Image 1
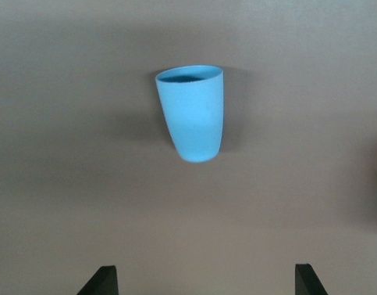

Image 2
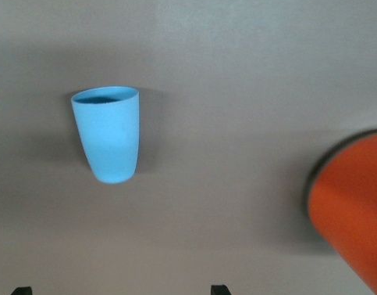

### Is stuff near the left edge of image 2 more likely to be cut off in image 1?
no

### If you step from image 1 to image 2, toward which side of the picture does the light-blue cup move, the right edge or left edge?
left edge

